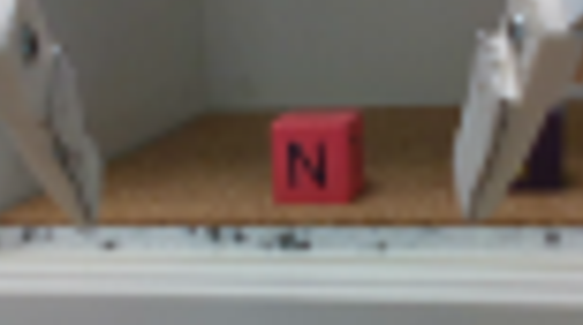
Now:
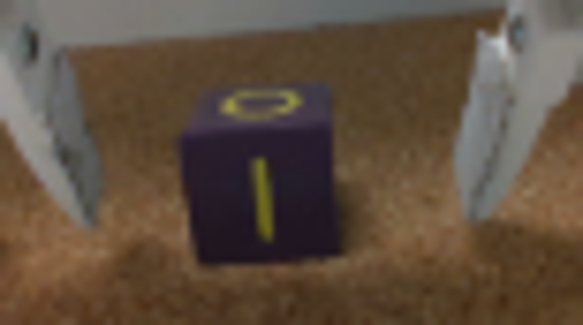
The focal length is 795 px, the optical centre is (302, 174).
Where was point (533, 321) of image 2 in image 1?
out of view
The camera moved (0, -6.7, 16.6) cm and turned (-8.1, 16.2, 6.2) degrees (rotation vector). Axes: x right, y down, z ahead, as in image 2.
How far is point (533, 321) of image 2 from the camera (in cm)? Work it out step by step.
Same point in image 1: out of view, so can't triangulate
Depth ≈ 15.8 cm
